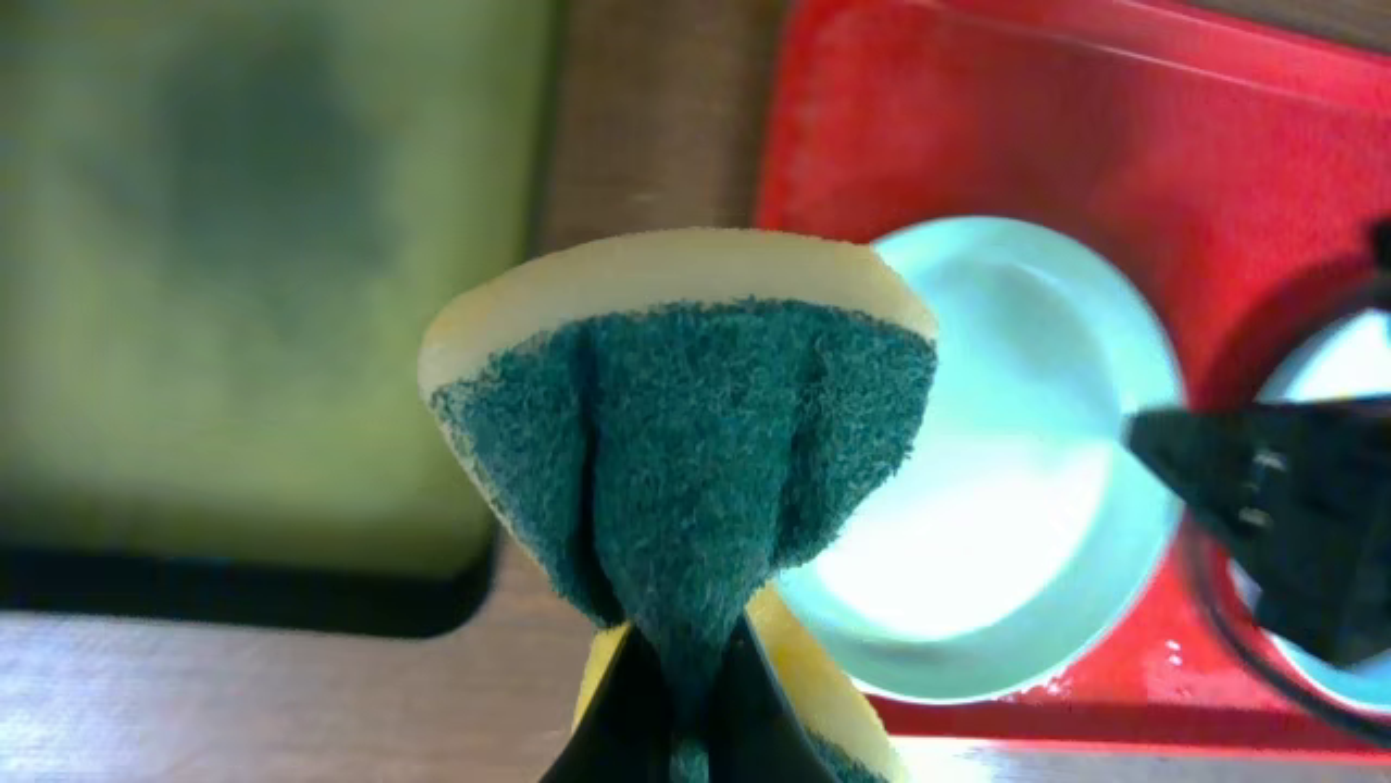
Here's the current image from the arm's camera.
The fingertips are 0.173 metres off the work surface.
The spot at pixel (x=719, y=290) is 0.197 metres above the work surface.
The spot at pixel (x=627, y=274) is 0.193 metres above the work surface.
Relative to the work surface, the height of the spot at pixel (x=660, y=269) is 0.194 metres.
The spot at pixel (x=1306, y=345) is 0.000 metres above the work surface.
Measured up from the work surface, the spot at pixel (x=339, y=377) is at 0.000 metres.
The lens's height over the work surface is 0.264 metres.
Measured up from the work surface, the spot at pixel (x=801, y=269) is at 0.197 metres.
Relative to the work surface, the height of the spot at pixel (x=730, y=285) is 0.197 metres.
